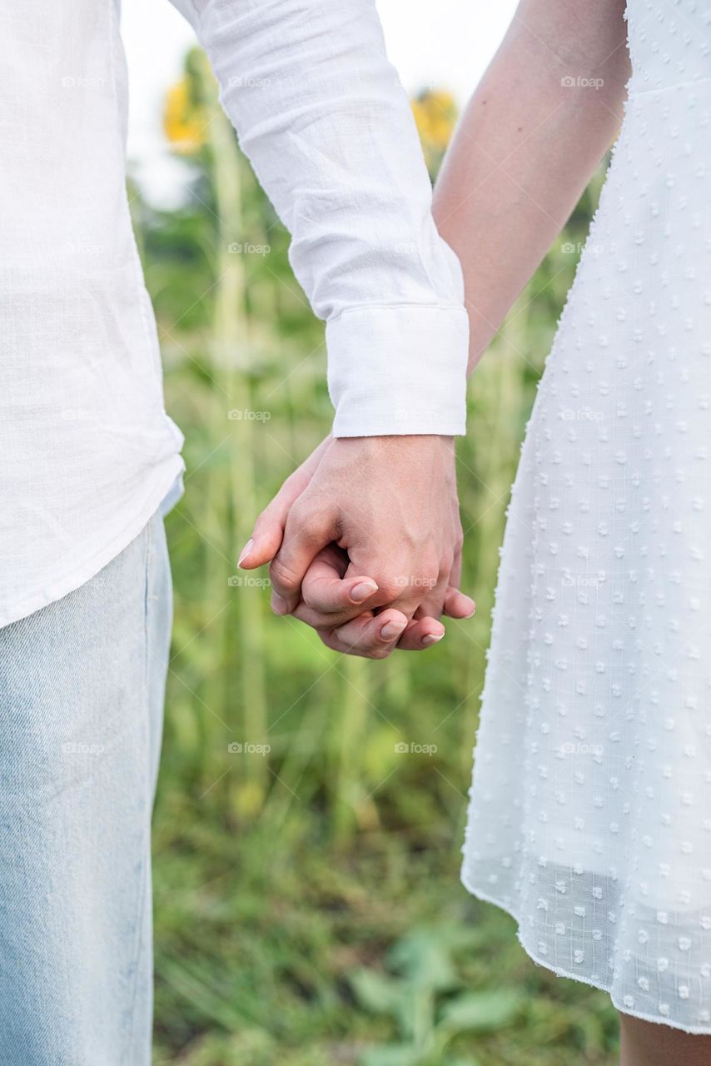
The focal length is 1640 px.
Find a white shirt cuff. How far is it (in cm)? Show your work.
Location: (399, 370)
Edges: (328, 381), (466, 361)
Size in pixels = sqrt((466 - 328)^2 + (381 - 361)^2) = 139 px
Real size ≈ 10.5 cm
Distance from the camera = focal length * real size / size in pixels = 1640 * 10.5 / 139 = 123.9 cm
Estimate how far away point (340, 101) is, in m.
1.230
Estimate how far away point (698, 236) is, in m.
1.158
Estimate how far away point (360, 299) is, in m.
1.245
